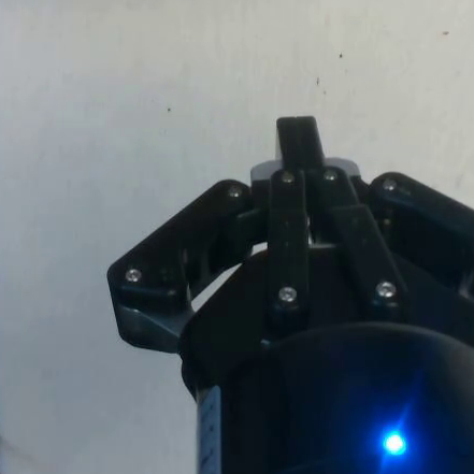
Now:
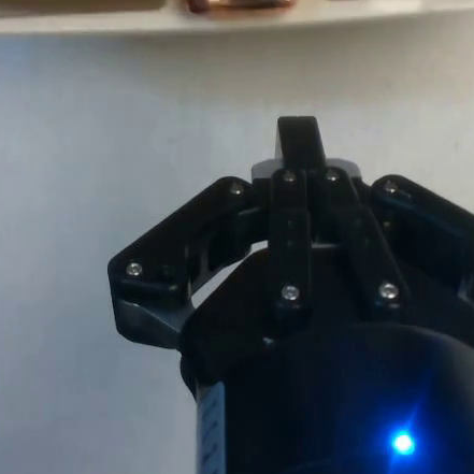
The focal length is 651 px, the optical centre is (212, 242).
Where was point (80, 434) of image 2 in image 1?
[71, 278]
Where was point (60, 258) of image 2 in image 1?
[40, 122]
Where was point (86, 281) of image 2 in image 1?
[64, 141]
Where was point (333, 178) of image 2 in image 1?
on the gripper
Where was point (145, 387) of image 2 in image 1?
[123, 233]
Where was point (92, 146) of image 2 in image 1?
[59, 17]
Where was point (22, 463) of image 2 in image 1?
[24, 306]
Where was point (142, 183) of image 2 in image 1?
[105, 48]
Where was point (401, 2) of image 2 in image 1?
out of view
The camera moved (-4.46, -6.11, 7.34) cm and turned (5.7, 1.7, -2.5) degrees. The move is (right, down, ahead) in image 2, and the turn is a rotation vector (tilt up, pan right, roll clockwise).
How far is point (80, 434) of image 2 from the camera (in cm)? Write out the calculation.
Match in image 1: (71, 278)
Lens distortion: small
Without the rotation = (71, 278) rotated by (-5.7, -1.7, 2.5) degrees = (46, 337)
Parallax in y = 337 - 434 = -97 px
Pixels from centre = 337 - 242 = 95 px
Depth = (focal length * move down - pixels from centre * move ahead) / parallax = (651 * (-6.11) - 95 * 7.34) / (-97) = (-3977.61 - 697.3) / (-97) = -4674.91 / (-97) = 48.2 cm
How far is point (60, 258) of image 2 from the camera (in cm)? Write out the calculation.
Match in image 1: (40, 122)
Lens distortion: small
Without the rotation = (40, 122) rotated by (-5.7, -1.7, 2.5) degrees = (26, 180)
Parallax in y = 180 - 258 = -78 px
Pixels from centre = 180 - 242 = -62 px
Depth = (focal length * move down - pixels from centre * move ahead) / parallax = (651 * (-6.11) - (-62) * 7.34) / (-78) = (-3977.61 - (-455.08)) / (-78) = -3522.53 / (-78) = 45.2 cm
